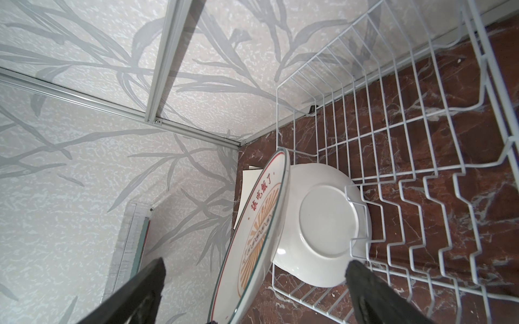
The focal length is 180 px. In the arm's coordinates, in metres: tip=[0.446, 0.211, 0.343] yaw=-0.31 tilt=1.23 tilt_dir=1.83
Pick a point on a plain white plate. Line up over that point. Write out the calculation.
Plain white plate: pixel (325, 219)
Where the gripper would land: (446, 258)
Offset right in the image ~ -0.108 m
Offset up in the image ~ 0.057 m
Image right, in the arm's axes = (cos(yaw), sin(yaw)) = (cos(-0.31), sin(-0.31)) = (0.952, -0.305)
Image up, in the arm's axes = (-sin(yaw), cos(yaw)) = (0.305, 0.952)
Move = offset right * image right + offset up * image up = -0.108 * (0.952, -0.305) + 0.057 * (0.305, 0.952) = (-0.085, 0.087) m
Target = tip + move = (0.446, 0.211) + (-0.085, 0.087) = (0.361, 0.298) m
Distance to move = sqrt((-0.085)**2 + 0.087**2) = 0.122 m
Lined up already (within 0.02 m)? 0.122 >= 0.02, so no
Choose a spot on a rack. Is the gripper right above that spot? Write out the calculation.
Rack: pixel (415, 178)
Where the gripper would land: (446, 258)
Offset right in the image ~ 0.007 m (measured in the arm's xy plane; from this camera angle, the point appears left of the landing spot)
Offset up in the image ~ 0.107 m
Image right, in the arm's axes = (cos(yaw), sin(yaw)) = (cos(-0.31), sin(-0.31)) = (0.952, -0.305)
Image up, in the arm's axes = (-sin(yaw), cos(yaw)) = (0.305, 0.952)
Move = offset right * image right + offset up * image up = 0.007 * (0.952, -0.305) + 0.107 * (0.305, 0.952) = (0.039, 0.100) m
Target = tip + move = (0.446, 0.211) + (0.039, 0.100) = (0.485, 0.311) m
Distance to move = sqrt(0.039**2 + 0.100**2) = 0.107 m
Lined up (within 0.02 m)? 0.107 >= 0.02, so no
